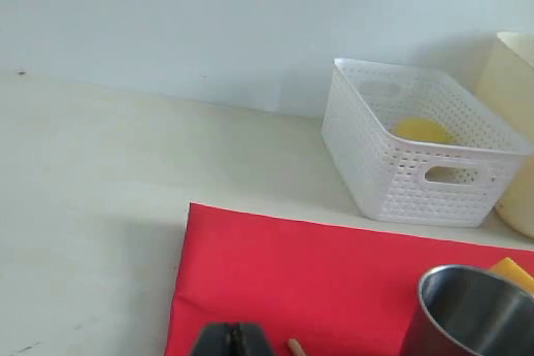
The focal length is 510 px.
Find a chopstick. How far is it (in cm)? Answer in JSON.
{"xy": [299, 355], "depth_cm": 33.2}
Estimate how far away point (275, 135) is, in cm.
61.6
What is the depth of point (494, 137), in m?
0.51
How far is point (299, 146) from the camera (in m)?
0.60
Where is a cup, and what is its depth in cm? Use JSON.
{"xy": [480, 334], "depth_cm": 31.9}
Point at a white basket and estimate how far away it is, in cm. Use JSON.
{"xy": [384, 167], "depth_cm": 45.9}
